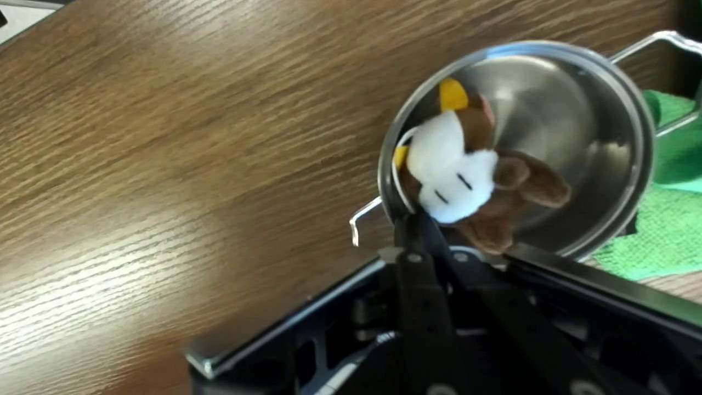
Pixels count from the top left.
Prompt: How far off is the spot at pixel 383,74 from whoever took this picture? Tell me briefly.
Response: Somewhere near 6.9 in.

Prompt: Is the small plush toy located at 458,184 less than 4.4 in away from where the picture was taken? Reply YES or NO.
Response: NO

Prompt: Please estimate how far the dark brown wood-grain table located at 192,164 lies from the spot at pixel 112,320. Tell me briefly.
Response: Looks like 4.6 in.

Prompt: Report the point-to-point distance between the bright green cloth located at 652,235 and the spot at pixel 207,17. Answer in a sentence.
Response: They're about 8.4 in apart.

